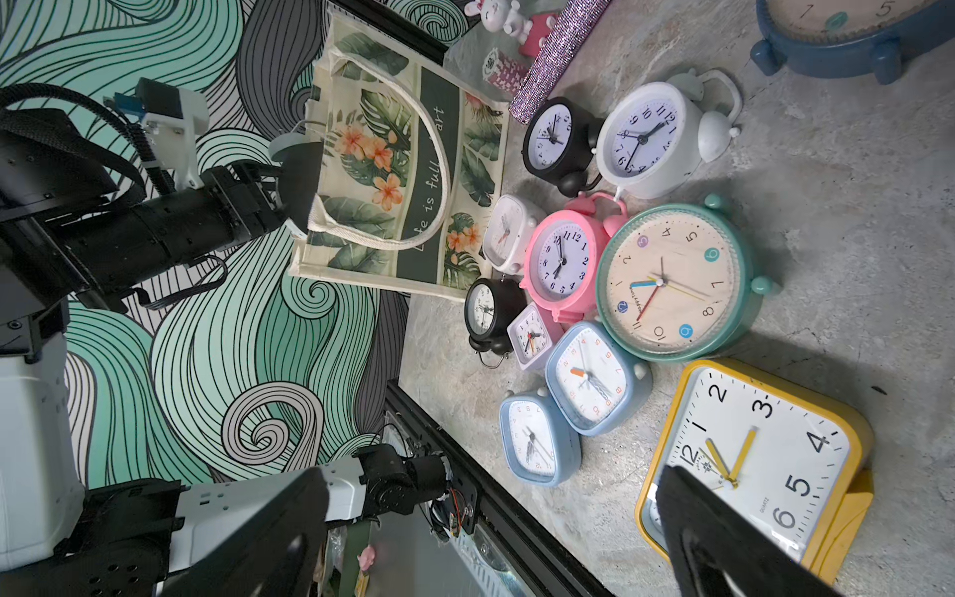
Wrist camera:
1. In image terms, is the canvas bag at (380, 155) left of the end effector?
yes
2. Given the gripper's current pointing direction, how far ahead of the fingertips is the canvas bag at (380, 155)? A rough figure will do.
14 inches
3. Up or down in my own frame, to aim at the canvas bag at (380, 155)?
up
